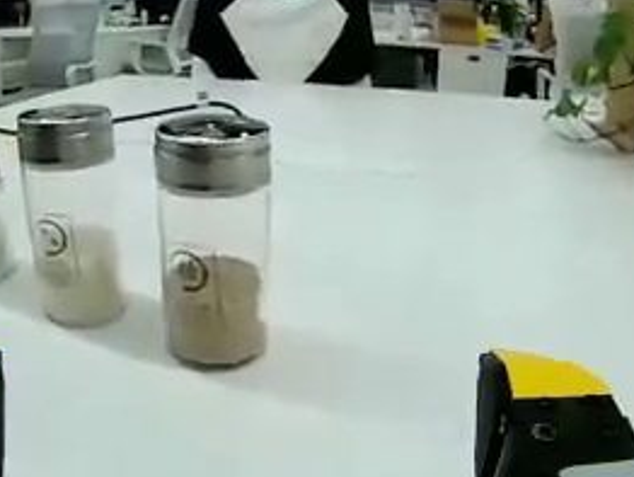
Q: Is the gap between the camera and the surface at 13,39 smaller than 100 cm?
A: No.
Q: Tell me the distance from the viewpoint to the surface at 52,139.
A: About 22.7 cm.
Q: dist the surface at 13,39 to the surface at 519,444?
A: About 397.6 cm.
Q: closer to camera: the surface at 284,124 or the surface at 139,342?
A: The surface at 139,342.
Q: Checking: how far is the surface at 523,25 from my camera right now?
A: About 280.6 cm.
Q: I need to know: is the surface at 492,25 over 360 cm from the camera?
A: No.
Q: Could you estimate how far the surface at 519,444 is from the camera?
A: About 8.2 cm.
